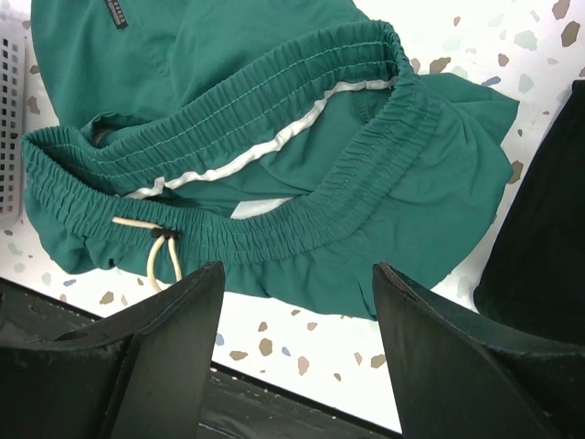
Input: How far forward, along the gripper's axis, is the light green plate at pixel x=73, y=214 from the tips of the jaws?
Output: not in frame
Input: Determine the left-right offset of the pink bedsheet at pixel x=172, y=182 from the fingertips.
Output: not found
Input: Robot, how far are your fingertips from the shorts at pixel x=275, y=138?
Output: 14.3 cm
